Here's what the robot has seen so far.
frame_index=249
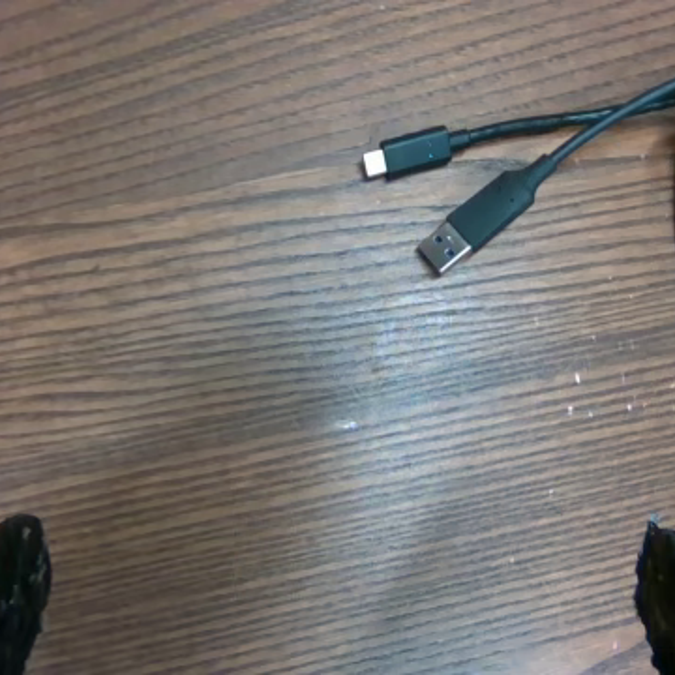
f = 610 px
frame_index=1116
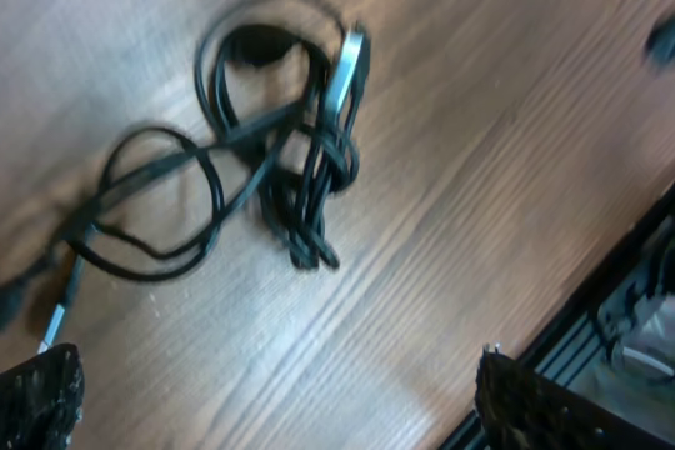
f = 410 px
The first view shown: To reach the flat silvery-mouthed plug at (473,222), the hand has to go right.
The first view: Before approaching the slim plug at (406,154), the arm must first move 1.8 cm to the right and 3.9 cm up.
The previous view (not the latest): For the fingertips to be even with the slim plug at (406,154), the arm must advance 13.3 cm.
